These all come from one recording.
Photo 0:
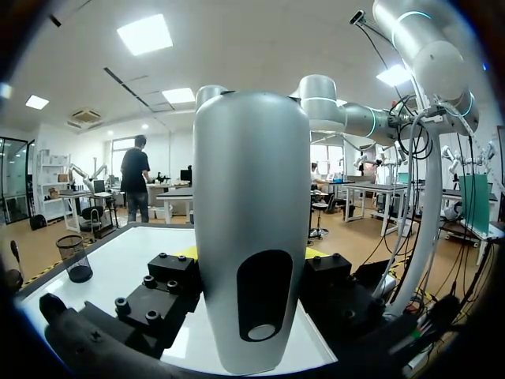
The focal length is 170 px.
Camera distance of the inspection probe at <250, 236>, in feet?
0.2
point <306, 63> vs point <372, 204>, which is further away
point <372, 204>
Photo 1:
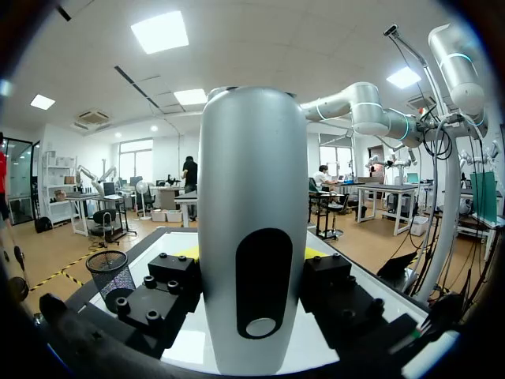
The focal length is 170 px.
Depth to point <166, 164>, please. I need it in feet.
16.2
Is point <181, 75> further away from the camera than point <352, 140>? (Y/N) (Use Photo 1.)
N.
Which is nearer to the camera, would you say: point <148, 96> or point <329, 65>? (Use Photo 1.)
point <329, 65>
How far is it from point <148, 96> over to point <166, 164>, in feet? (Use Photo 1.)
9.1
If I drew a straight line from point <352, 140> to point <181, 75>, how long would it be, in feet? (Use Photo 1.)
16.3
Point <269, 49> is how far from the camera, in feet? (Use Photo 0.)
5.5
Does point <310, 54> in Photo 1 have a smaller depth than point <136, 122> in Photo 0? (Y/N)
Y.
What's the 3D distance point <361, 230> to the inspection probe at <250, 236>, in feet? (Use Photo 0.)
10.2
